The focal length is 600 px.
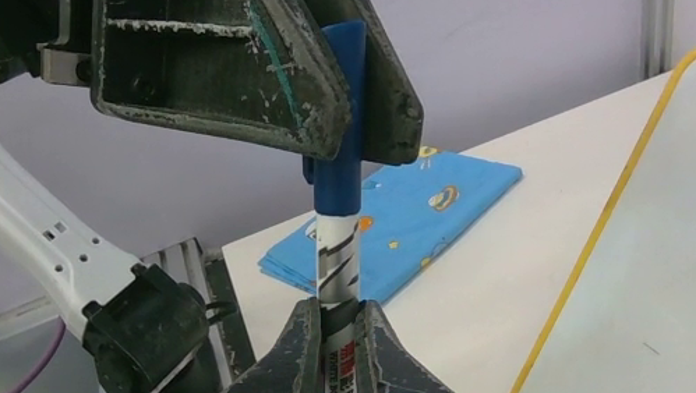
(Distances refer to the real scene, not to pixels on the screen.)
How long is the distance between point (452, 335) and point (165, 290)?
0.252 metres

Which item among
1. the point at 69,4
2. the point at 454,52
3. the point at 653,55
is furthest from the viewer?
the point at 653,55

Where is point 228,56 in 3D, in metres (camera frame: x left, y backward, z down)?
(0.027, -0.139, -0.031)

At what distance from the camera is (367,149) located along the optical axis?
0.136 metres

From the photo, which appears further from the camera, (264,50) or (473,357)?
(473,357)

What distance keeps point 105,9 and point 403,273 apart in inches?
19.22

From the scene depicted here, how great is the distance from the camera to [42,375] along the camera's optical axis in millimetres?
627

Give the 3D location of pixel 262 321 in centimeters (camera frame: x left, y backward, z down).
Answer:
(8.8, -62.0, 13.0)

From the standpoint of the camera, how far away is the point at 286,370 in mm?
95

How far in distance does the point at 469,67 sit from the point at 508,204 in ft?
0.772

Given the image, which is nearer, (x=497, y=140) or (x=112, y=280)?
(x=112, y=280)

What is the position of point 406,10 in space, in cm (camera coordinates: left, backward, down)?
(-7.3, -77.2, -23.1)

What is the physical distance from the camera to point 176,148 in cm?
73.9

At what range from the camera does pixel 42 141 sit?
0.685 meters

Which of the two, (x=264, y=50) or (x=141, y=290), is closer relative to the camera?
(x=264, y=50)

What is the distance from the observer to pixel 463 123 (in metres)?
0.868

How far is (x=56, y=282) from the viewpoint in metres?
0.429

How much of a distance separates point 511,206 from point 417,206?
0.106m

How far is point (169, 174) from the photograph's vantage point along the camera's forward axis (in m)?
0.750

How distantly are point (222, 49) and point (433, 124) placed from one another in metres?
0.735

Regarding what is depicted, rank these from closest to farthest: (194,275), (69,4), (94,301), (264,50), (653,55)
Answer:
(264,50), (69,4), (94,301), (194,275), (653,55)

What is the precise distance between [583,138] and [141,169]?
0.554 meters

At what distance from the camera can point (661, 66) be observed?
914 millimetres
